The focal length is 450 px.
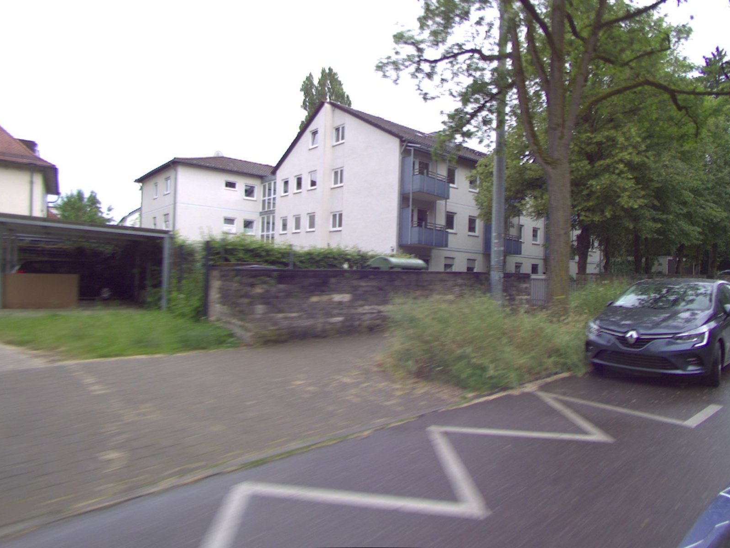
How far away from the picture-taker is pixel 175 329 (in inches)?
352

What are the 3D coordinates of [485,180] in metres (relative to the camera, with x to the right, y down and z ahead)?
(5.12, -3.82, 19.10)

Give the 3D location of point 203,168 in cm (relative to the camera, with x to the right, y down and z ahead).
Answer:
(-1218, -766, 3423)

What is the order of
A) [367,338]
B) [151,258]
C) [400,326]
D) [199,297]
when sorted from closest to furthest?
[400,326] < [367,338] < [199,297] < [151,258]

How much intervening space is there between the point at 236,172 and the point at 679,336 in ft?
112

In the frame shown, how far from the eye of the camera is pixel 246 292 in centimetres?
839

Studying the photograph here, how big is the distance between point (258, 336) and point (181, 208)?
92.1ft

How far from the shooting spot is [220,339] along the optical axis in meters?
8.14

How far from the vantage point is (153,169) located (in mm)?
36315

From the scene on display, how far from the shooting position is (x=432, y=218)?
2727 cm

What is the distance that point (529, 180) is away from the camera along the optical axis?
1890 centimetres

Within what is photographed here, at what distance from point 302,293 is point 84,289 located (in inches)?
501

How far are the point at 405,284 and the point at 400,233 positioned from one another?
48.5 ft

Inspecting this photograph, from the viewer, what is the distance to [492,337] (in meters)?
6.78

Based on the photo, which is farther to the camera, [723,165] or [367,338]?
[723,165]

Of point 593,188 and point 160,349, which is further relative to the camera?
point 593,188

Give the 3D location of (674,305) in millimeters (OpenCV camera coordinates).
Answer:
(4759, 470, 6908)

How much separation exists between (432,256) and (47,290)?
63.0 feet

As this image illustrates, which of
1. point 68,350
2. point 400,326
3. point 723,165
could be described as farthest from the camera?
point 723,165

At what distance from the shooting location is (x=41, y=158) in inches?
1181

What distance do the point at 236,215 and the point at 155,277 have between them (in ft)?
73.7

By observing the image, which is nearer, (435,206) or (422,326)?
(422,326)

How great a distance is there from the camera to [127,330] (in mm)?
8648
